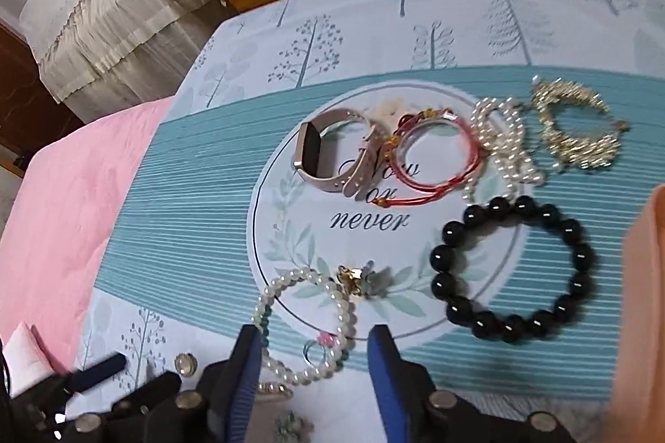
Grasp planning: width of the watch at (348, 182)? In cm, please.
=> around 5.9cm
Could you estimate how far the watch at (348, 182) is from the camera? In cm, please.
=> around 21.8cm
